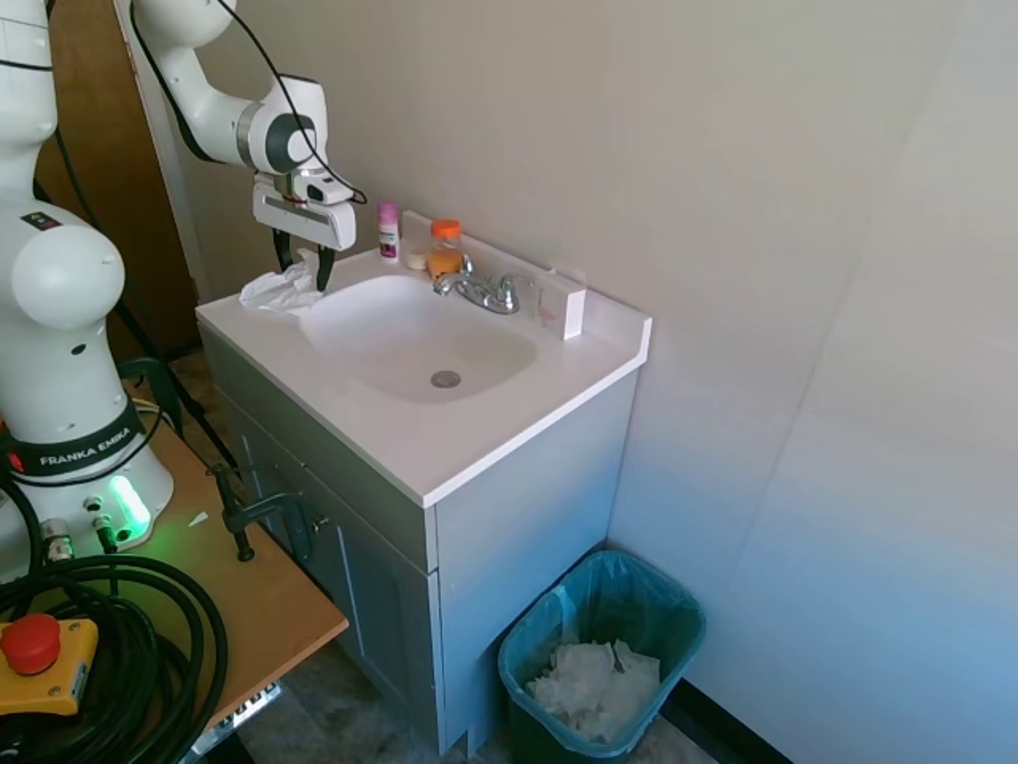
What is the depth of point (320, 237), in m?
1.05
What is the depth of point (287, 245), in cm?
111.9
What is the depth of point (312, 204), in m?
1.01
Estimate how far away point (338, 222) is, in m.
1.01
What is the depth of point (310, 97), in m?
0.94
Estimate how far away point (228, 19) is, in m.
0.72
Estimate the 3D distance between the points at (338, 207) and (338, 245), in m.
0.06
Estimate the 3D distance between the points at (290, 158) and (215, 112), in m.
0.12
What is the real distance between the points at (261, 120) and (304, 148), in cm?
7.3
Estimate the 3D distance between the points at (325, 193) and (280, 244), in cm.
17.5
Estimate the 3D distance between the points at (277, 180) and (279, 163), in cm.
11.3
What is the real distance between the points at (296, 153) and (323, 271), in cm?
22.6
